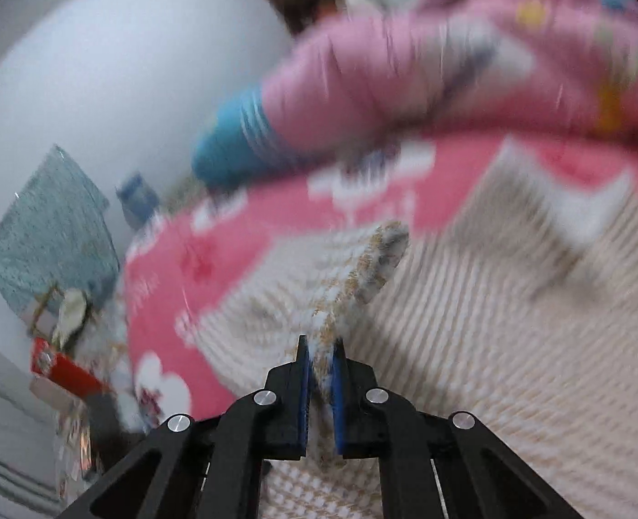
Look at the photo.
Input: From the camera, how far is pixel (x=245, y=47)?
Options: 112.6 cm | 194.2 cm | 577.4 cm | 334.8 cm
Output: 194.2 cm
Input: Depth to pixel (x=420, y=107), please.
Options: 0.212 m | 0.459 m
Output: 0.459 m
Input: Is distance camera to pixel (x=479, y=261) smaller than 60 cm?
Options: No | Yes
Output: Yes
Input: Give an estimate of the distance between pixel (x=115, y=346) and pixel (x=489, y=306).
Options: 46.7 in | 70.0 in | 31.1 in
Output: 31.1 in
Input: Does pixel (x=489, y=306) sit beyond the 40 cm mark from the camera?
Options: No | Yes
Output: No
